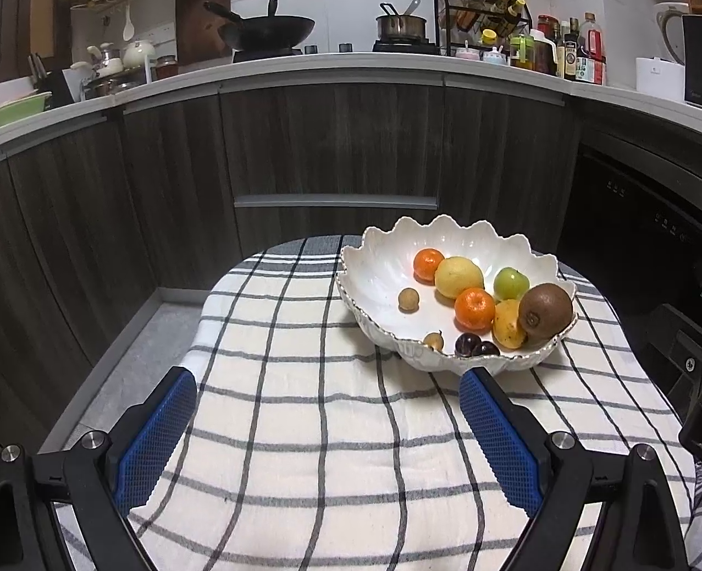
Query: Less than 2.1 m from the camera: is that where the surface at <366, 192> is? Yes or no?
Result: Yes.
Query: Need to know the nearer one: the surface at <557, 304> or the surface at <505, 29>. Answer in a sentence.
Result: The surface at <557, 304> is nearer.
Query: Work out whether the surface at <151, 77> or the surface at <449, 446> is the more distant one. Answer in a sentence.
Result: The farther one is the surface at <151, 77>.
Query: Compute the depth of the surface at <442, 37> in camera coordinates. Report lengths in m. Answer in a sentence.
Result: That's 1.008 m.
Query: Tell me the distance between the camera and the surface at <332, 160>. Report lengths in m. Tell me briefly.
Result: Depth: 0.864 m.
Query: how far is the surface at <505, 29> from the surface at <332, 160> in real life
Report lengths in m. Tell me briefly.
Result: Close to 0.903 m.
